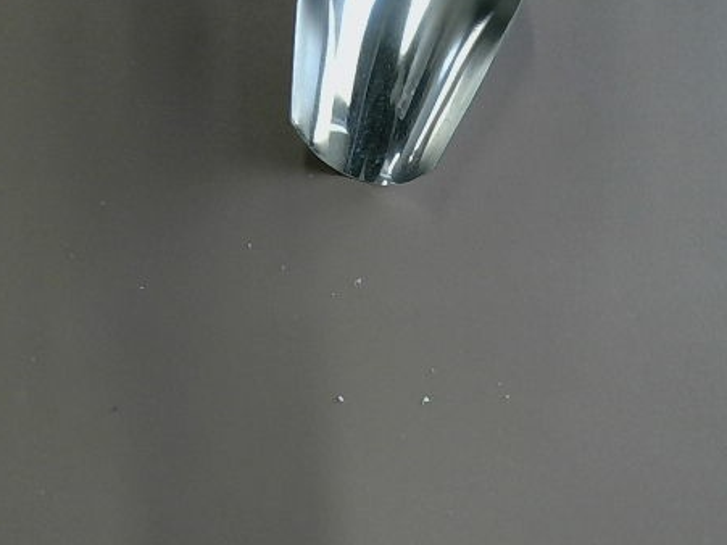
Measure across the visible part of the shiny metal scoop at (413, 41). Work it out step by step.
True size ≈ 8.7 cm
Opposite edges: (294, 37), (498, 45)
Apparent size = √((498 − 294)² + (45 − 37)²) = 204 px
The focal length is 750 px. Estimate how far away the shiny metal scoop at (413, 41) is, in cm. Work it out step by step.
Distance = focal length × true size ÷ apparent size = 750 × 8.7 ÷ 204 = 32.0 cm
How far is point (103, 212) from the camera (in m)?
0.351
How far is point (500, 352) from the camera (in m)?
0.347
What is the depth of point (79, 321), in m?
0.350
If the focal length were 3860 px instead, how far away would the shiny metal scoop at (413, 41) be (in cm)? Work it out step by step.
Distance = focal length × true size ÷ apparent size = 3860 × 8.7 ÷ 204 = 164.6 cm
